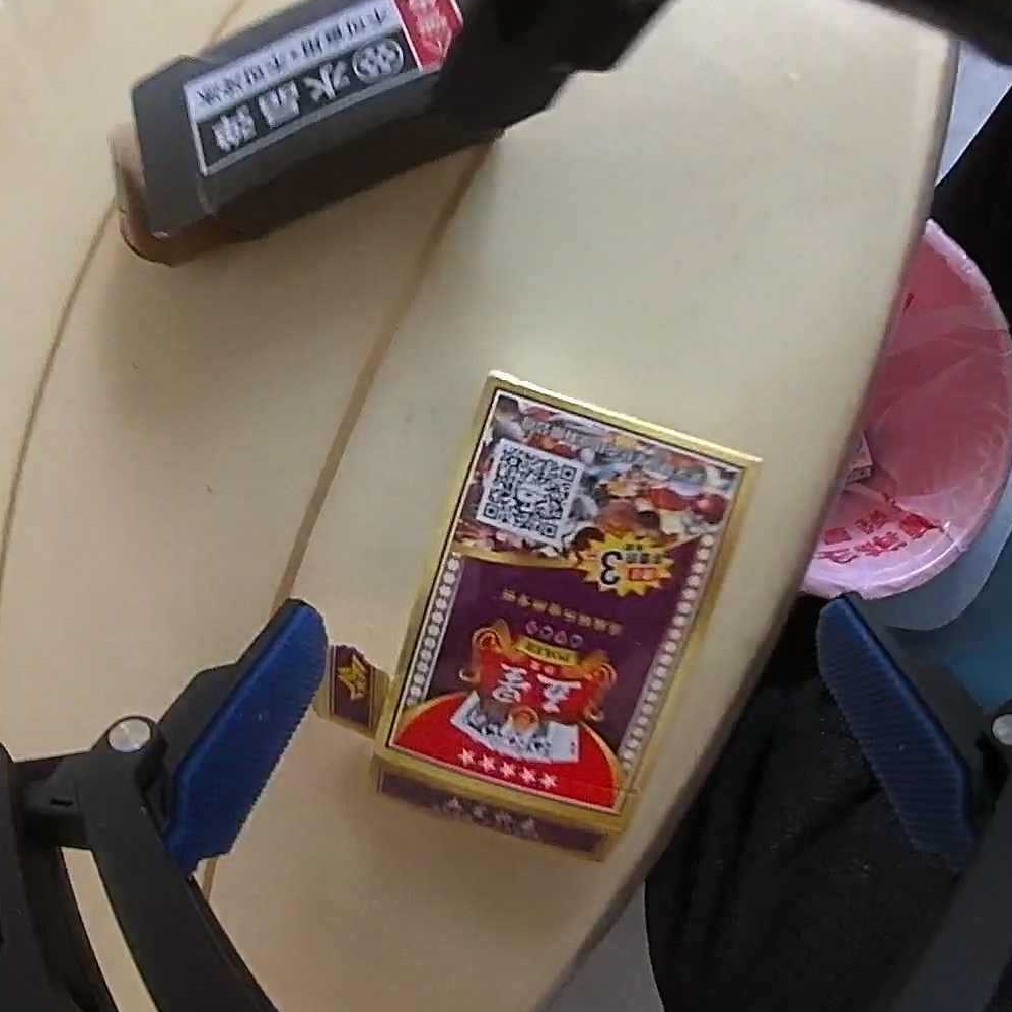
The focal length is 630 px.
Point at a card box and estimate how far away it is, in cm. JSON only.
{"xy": [577, 603], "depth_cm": 12.0}
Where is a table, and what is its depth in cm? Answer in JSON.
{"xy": [658, 208], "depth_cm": 14.7}
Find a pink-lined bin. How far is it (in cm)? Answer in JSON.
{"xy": [947, 431], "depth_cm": 41.6}
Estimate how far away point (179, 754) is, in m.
0.064
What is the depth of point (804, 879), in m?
0.215
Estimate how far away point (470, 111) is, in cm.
7.7
